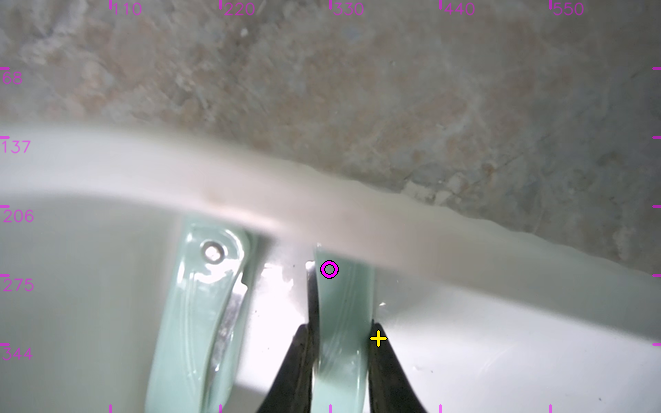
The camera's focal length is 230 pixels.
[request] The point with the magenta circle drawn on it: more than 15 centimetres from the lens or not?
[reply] No.
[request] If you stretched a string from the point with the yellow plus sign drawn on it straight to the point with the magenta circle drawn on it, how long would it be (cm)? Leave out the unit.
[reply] 2.8
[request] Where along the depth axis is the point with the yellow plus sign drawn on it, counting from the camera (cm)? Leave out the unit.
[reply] 8.4
